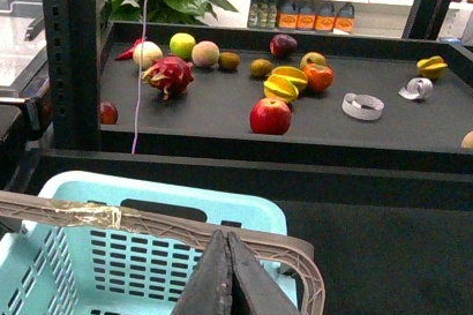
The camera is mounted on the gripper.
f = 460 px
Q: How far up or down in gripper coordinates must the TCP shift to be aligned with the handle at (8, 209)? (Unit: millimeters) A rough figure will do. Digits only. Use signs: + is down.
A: 137
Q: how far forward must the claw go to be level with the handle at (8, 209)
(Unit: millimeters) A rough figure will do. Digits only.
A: 203
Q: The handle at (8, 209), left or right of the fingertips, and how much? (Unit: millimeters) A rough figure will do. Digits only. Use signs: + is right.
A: -135
